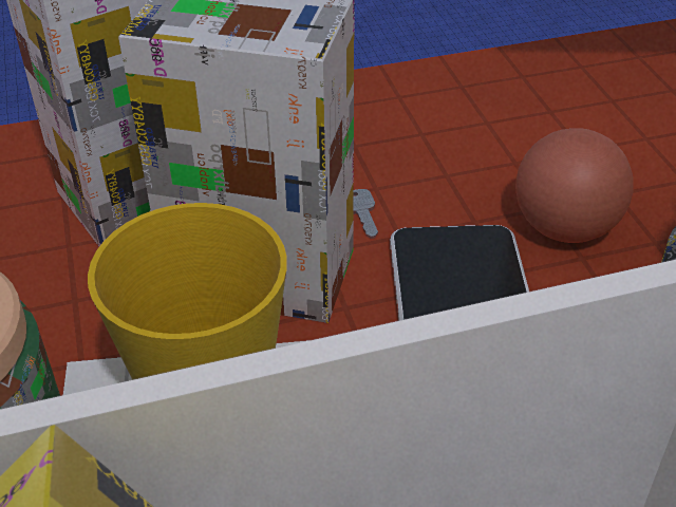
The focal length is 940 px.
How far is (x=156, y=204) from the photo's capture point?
0.485m

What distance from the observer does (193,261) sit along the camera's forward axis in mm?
465

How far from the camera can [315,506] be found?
31.9 centimetres

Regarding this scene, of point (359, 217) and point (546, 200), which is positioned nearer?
point (546, 200)

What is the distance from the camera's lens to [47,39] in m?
0.471

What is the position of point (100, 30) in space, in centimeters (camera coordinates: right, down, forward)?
(-12.0, -11.3, 47.4)

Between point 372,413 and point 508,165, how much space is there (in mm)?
358

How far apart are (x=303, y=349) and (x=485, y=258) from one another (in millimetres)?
282

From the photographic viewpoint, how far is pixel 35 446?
0.241m

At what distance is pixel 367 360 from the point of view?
27.6cm

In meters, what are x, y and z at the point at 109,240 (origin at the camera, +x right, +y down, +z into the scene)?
(-0.105, -0.006, 0.431)

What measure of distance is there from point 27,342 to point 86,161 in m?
0.165

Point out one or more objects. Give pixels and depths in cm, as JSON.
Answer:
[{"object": "key", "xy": [363, 209], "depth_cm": 58.3}, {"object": "cup", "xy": [189, 286], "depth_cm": 47.3}, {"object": "ball", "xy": [574, 185], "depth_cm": 51.7}, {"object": "box", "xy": [254, 124], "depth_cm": 43.5}]

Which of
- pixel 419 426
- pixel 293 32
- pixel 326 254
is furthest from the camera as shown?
pixel 326 254

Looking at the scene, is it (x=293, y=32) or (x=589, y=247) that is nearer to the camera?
(x=293, y=32)

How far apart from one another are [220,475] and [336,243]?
0.224m

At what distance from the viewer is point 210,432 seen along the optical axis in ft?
0.909

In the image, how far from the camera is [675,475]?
36.0 cm
